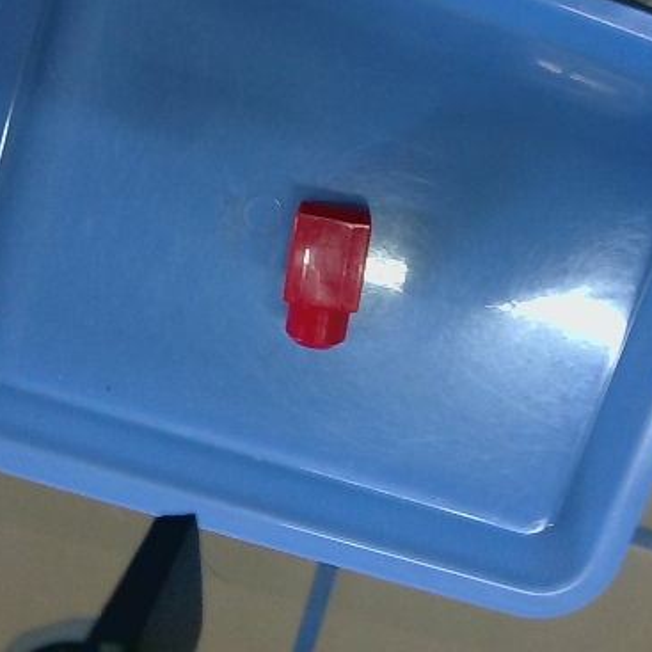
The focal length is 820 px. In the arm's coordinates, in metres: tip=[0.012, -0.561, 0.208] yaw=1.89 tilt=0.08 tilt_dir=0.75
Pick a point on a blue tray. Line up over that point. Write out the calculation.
Blue tray: pixel (190, 43)
Where the gripper would land: (402, 274)
Offset right in the image: about -0.088 m
Offset up in the image: about 0.102 m
Image right, in the arm's axes = (cos(yaw), sin(yaw)) = (cos(1.89), sin(1.89)) = (-0.314, 0.949)
Image up, in the arm's axes = (-sin(yaw), cos(yaw)) = (-0.949, -0.314)
Move = offset right * image right + offset up * image up = -0.088 * (-0.314, 0.949) + 0.102 * (-0.949, -0.314) = (-0.069, -0.116) m
Goal = tip + move = (0.012, -0.561) + (-0.069, -0.116) = (-0.057, -0.677) m
Length of the move = sqrt((-0.069)^2 + (-0.116)^2) = 0.135 m
Lined up to begin with (within 0.02 m)? 0.135 >= 0.02, so no
